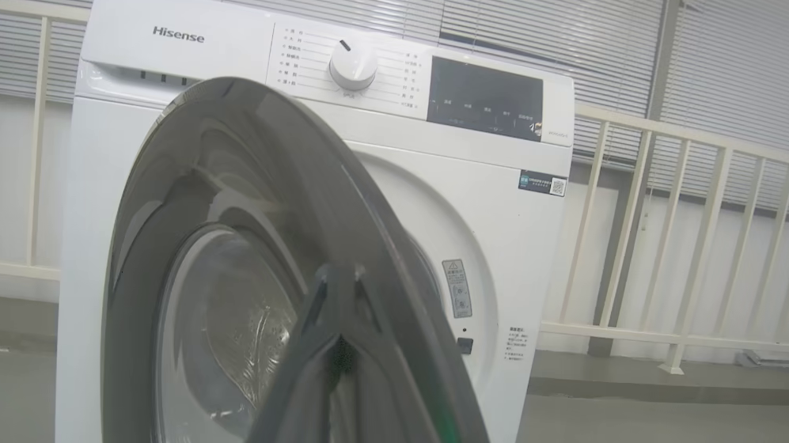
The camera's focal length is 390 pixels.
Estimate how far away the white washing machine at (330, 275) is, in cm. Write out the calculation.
Physical size ≈ 58.8 cm
Edges: (63, 237), (542, 306)
Apparent size = √((542 − 63)² + (306 − 237)²) = 484 px
Distance = focal length × physical size / apparent size = 390 × 58.8 / 484 = 47.4 cm
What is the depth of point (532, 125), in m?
0.490
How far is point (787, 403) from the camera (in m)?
1.439
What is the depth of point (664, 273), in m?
1.545
